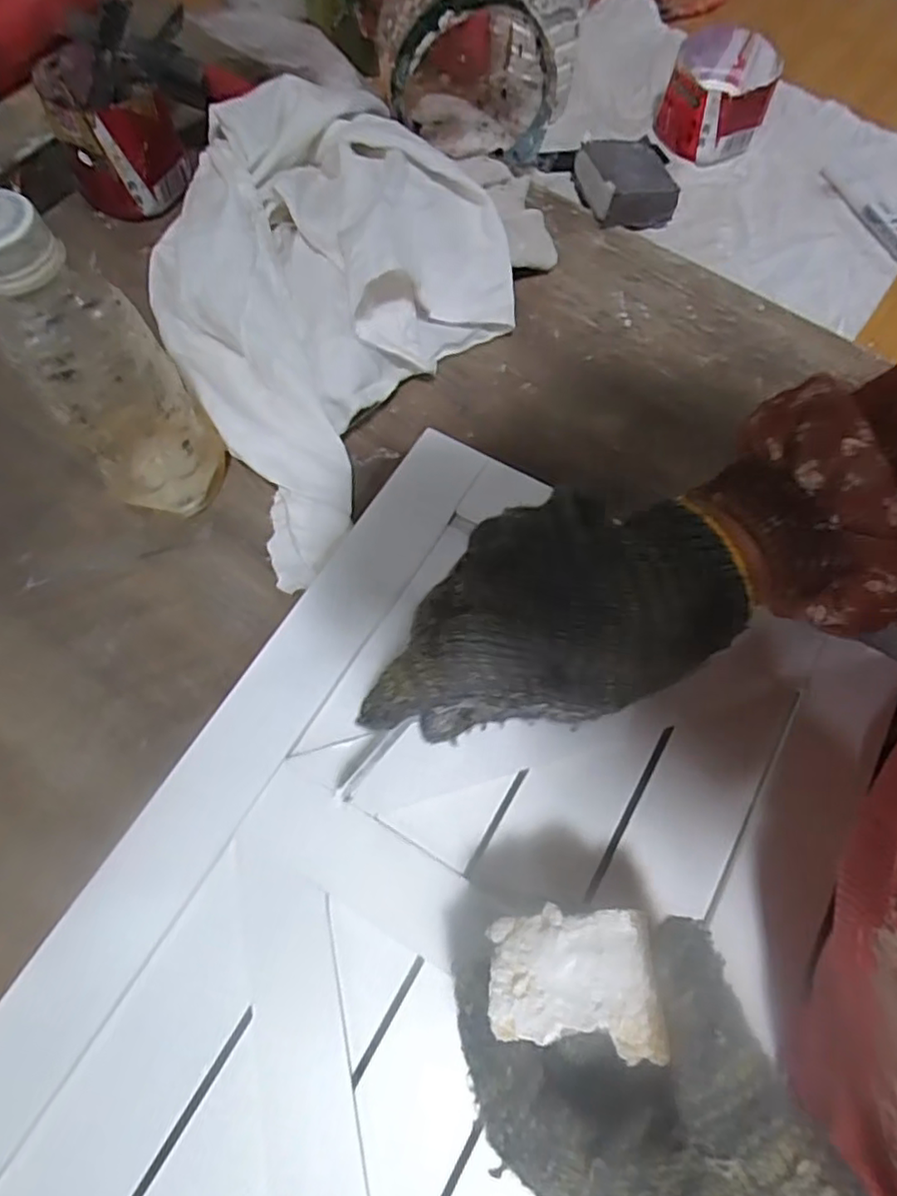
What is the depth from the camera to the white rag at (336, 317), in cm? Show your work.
Opposite edges: (278, 78), (294, 593)
Real size parallel to the image plane ≈ 30.1 cm
Size in the image = sqrt((294 - 278)^2 + (593 - 78)^2) = 515 px
Focal length ≈ 650 px
Distance = focal length * real size / size in the image = 650 * 30.1 / 515 = 38.0 cm
